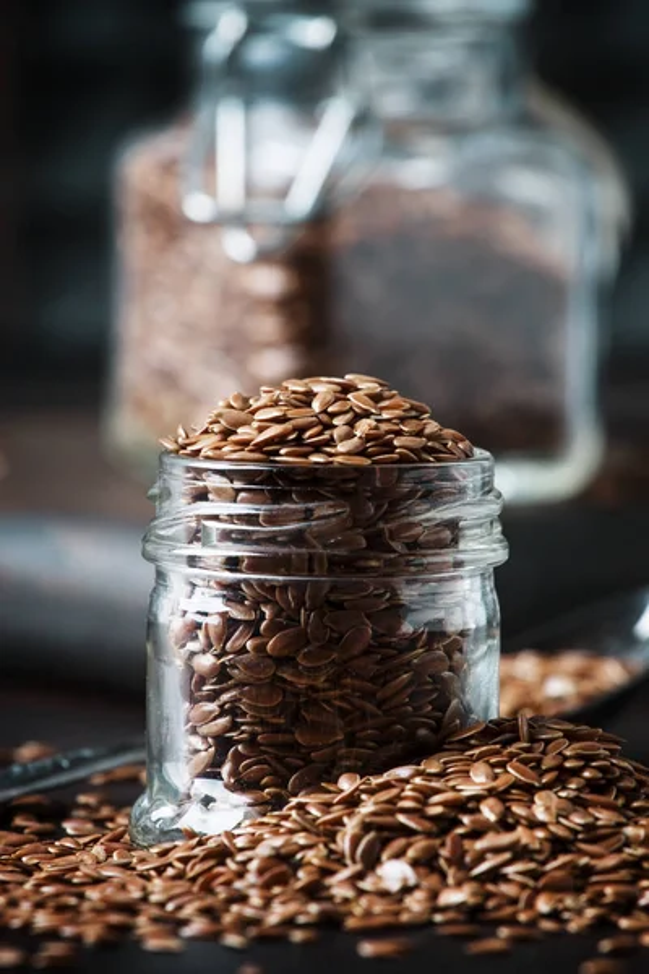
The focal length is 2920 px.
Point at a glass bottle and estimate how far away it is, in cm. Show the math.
Position in the image: (310, 627)
Opposite edges: (132, 818), (492, 471)
Span in pixels = √((492 − 132)² + (818 − 471)²) = 500 px
True span ≈ 7.4 cm
Distance from the camera = focal length × true span / span in pixels = 2920 × 7.4 / 500 = 43.2 cm
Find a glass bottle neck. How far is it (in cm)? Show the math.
Position in the image: (438, 73)
Opposite edges: (352, 72), (518, 77)
Span in pixels = √((518 − 352)² + (77 − 72)²) = 166 px
True span ≈ 3.8 cm
Distance from the camera = focal length × true span / span in pixels = 2920 × 3.8 / 166 = 66.8 cm
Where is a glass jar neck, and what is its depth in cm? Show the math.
Position in the image: (326, 518)
Opposite edges: (154, 518), (498, 521)
Span in pixels = √((498 − 154)² + (521 − 518)²) = 344 px
True span ≈ 5.1 cm
Distance from the camera = focal length × true span / span in pixels = 2920 × 5.1 / 344 = 43.3 cm
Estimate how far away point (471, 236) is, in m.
0.646
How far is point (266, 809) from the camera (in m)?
0.433
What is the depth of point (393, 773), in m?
0.429
